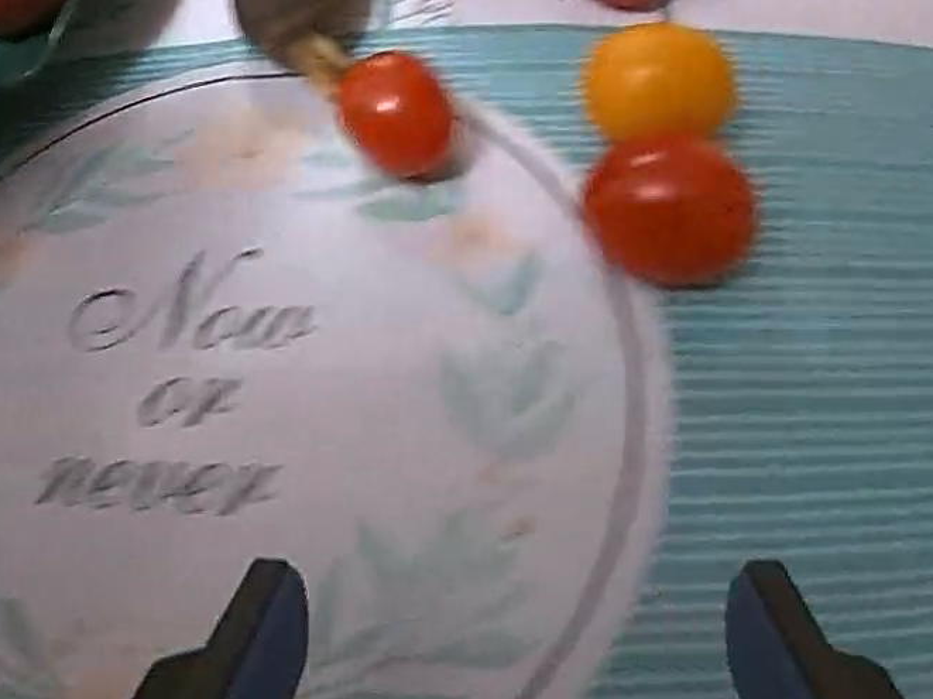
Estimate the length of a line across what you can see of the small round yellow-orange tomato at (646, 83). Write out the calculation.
True size ≈ 3.5 cm
Edges: (580, 88), (734, 77)
Apparent size = √((734 - 580)² + (88 - 77)²) = 154 px
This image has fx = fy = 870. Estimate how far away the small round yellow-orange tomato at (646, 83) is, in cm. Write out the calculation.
Distance = focal length × true size / apparent size = 870 × 3.5 / 154 = 19.8 cm
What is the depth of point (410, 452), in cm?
16.5
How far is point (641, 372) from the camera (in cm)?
17.3
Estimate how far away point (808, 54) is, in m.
0.224
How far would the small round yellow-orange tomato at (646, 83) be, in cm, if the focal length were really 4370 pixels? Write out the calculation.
Distance = focal length × true size / apparent size = 4370 × 3.5 / 154 = 99.3 cm
